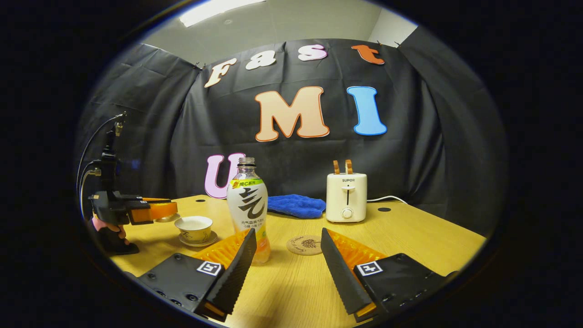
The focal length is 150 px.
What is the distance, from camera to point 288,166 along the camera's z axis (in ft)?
2.43

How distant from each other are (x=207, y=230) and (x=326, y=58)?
1128 millimetres

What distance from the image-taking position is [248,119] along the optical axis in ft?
2.61

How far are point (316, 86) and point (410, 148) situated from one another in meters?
0.63

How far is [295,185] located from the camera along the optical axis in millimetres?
731

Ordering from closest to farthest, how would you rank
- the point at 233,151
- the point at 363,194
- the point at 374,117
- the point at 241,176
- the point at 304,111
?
1. the point at 241,176
2. the point at 363,194
3. the point at 374,117
4. the point at 304,111
5. the point at 233,151

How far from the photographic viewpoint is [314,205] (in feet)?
1.80

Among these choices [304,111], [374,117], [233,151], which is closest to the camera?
[374,117]

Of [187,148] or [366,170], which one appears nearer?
[366,170]

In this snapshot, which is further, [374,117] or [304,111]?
[304,111]

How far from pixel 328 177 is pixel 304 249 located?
0.26 metres

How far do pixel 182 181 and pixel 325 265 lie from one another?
111.7 cm

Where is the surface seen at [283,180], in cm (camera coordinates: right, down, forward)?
(-4.5, 7.3, 75.0)

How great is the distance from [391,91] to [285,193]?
0.88m

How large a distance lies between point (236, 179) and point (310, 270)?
8.52 inches

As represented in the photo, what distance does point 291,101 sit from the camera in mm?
732

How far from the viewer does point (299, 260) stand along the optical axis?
0.23 meters

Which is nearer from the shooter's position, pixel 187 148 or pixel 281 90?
pixel 281 90

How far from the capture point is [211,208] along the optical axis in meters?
0.56

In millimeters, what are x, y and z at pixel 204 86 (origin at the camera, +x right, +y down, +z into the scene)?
(-784, -823, 928)

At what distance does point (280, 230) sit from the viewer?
0.38 m

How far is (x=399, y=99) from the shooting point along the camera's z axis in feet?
1.81

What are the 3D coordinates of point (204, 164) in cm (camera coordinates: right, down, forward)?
(-60.8, -2.8, 87.8)
